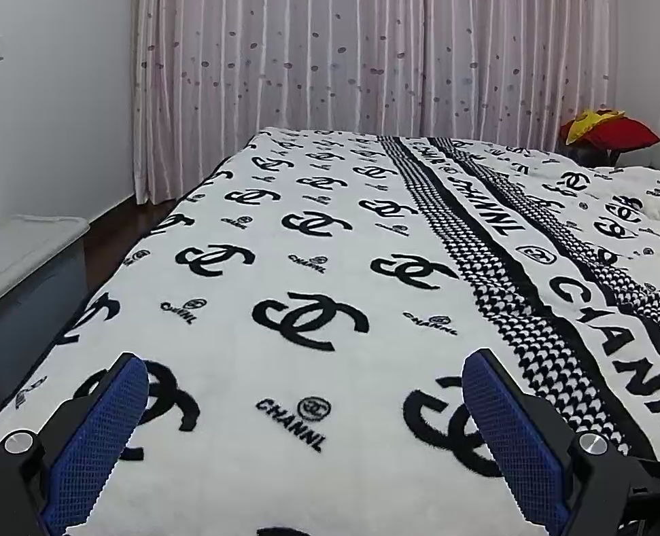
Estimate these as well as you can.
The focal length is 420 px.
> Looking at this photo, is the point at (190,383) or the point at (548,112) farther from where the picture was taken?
The point at (548,112).
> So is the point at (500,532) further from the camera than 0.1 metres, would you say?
Yes.
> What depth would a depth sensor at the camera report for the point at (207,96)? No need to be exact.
2.2 metres.
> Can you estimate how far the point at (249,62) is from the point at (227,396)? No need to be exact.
2.3 metres.
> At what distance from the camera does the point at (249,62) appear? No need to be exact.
2.1 metres.
